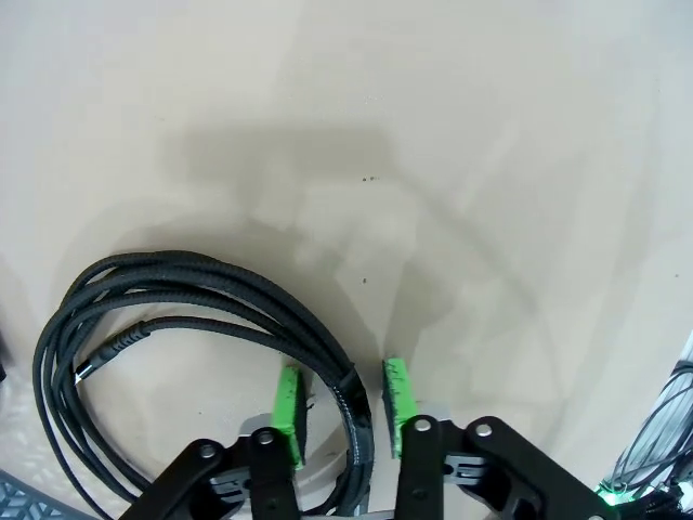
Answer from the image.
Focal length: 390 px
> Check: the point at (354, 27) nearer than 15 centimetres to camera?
Yes
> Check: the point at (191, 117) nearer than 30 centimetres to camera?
Yes
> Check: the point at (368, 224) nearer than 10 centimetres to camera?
No
